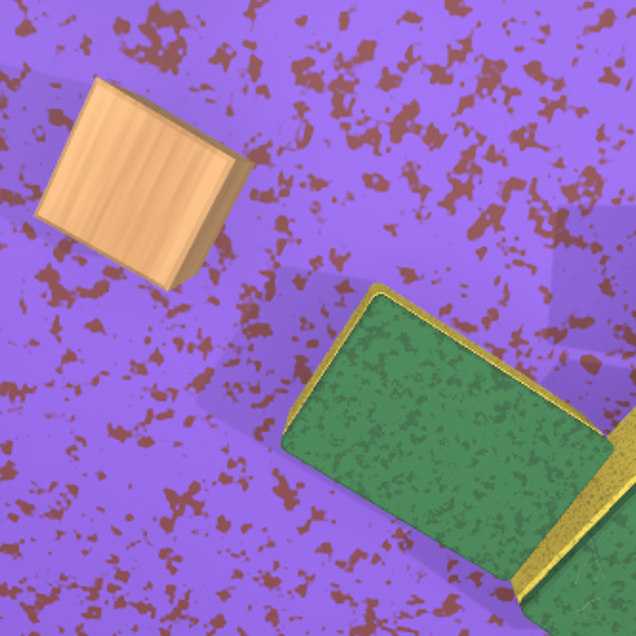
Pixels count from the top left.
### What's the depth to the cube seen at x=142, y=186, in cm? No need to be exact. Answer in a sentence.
The camera's distance to the cube seen at x=142, y=186 comes out to 19cm.

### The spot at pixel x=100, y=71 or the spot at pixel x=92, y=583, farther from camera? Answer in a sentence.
Comparing how far the spot at pixel x=100, y=71 and the spot at pixel x=92, y=583 are from the camera, the farther is the spot at pixel x=92, y=583.

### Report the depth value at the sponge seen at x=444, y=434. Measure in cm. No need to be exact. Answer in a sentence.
The sponge seen at x=444, y=434 has a depth from the camera of 21cm.

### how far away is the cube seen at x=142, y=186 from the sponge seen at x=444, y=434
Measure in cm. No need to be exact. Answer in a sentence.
The sponge seen at x=444, y=434 and the cube seen at x=142, y=186 sit about 12cm from each other.

